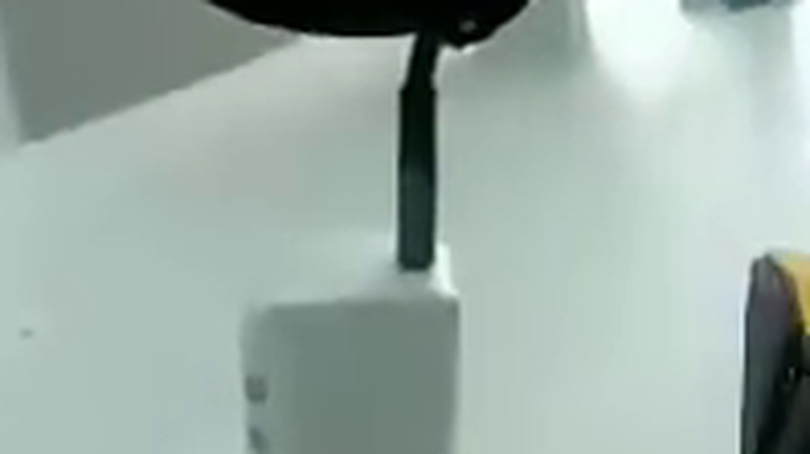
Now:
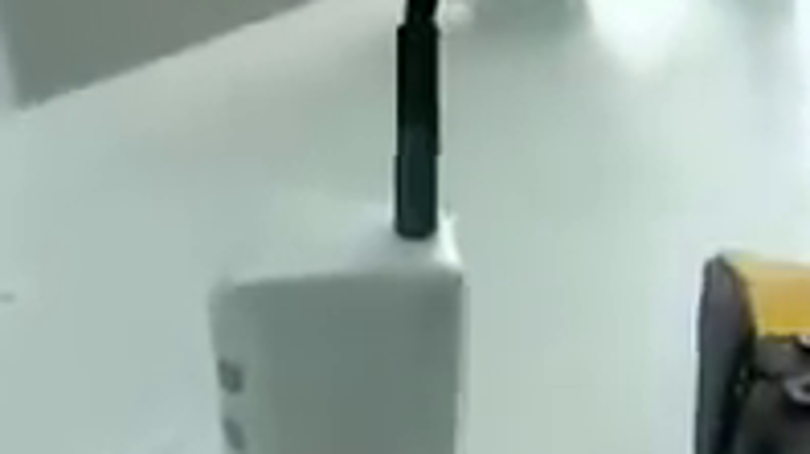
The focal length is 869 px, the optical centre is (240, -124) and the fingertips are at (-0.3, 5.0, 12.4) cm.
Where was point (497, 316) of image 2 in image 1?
[491, 341]
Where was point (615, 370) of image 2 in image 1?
[618, 394]
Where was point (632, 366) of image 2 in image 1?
[635, 390]
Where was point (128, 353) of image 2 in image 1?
[147, 385]
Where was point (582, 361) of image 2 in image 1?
[586, 387]
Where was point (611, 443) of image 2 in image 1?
out of view
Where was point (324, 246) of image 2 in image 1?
[338, 275]
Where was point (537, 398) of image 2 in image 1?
[542, 422]
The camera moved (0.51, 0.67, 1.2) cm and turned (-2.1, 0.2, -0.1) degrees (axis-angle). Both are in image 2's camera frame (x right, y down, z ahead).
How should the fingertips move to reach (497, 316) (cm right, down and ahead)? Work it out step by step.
Match in image 1: (491, 341)
Lens distortion: too large to triangulate
Depth: about 28.1 cm
Right of the camera: about 9.5 cm
Down from the camera: about 16.2 cm
From the fingertips = (right, down, depth) - fingertips = (9.5, 16.2, 28.1) - (-0.3, 5.0, 12.4) = (9.8, 11.2, 15.7) cm
Between the fingers? no
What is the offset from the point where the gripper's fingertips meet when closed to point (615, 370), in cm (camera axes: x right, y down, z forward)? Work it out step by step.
Match in image 1: (618, 394)
Lens distortion: too large to triangulate
Depth: about 22.1 cm
Right of the camera: about 11.7 cm
Down from the camera: about 15.4 cm
From the fingertips = (right, down, depth) - fingertips = (11.7, 15.4, 22.1) - (-0.3, 5.0, 12.4) = (12.0, 10.4, 9.7) cm
Between the fingers? no
